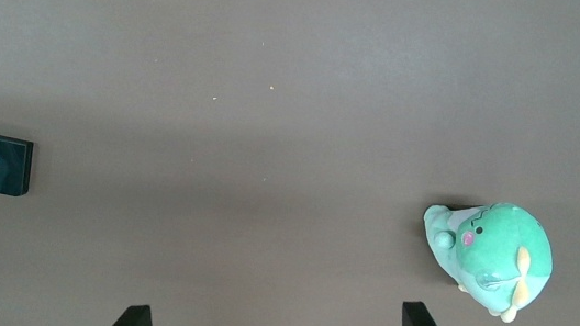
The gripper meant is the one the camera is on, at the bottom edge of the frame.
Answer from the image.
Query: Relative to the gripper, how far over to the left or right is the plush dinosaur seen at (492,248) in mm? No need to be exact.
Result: 219 to the right
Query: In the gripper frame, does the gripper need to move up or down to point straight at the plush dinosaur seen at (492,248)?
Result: down
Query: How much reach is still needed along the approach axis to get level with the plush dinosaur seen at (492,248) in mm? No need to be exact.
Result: 293
